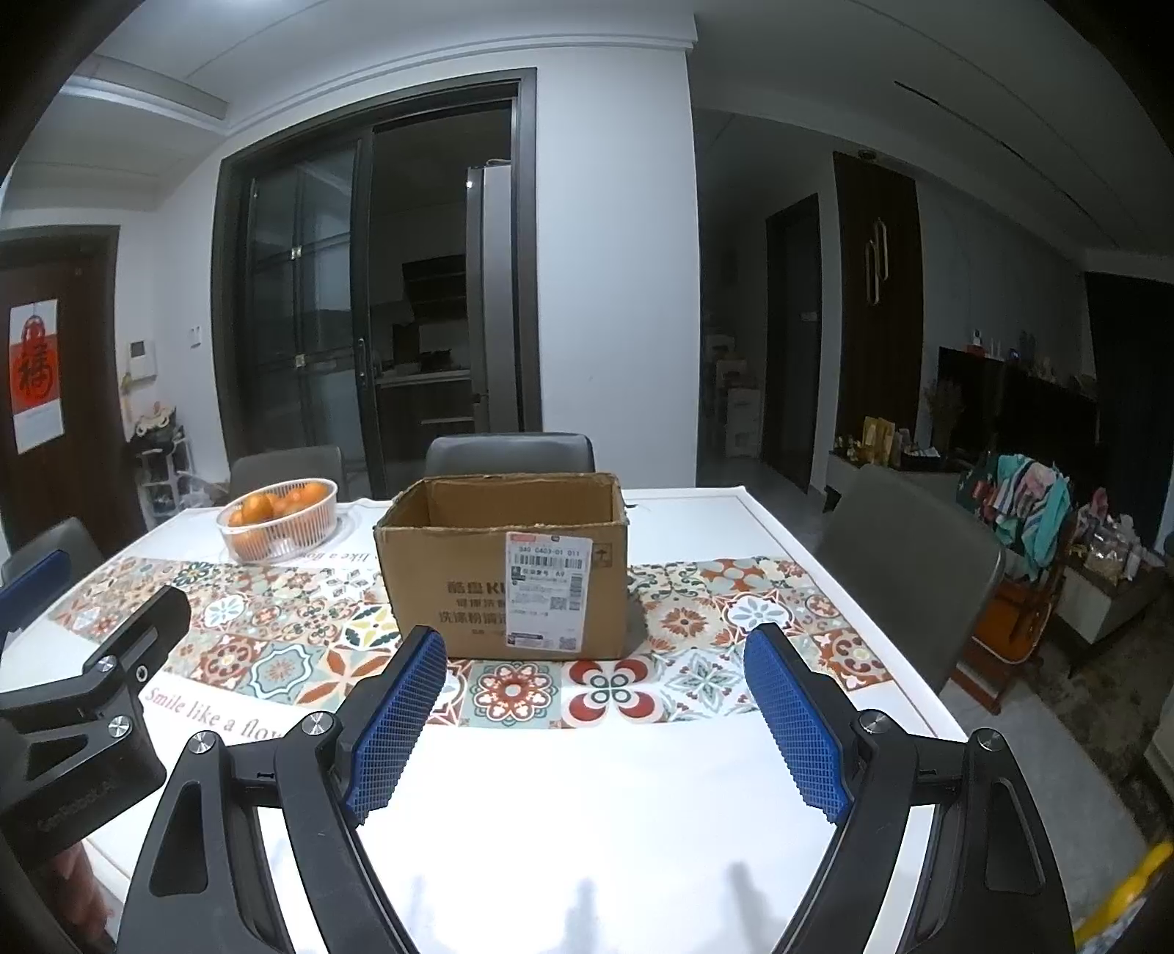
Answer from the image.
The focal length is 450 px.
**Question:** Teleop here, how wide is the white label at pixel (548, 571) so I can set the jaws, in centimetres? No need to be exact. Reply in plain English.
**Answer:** Edge to edge, the white label at pixel (548, 571) spans 7 centimetres.

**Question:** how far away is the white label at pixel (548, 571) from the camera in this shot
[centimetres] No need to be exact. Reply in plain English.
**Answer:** The z-distance from the camera to the white label at pixel (548, 571) is 39 centimetres.

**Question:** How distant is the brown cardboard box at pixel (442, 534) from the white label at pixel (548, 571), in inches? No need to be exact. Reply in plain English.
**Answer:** A straight line from the white label at pixel (548, 571) to the brown cardboard box at pixel (442, 534) would be 4 inches long.

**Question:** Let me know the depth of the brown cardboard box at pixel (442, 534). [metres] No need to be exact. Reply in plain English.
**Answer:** The brown cardboard box at pixel (442, 534) sits 0.38 metres from the camera.

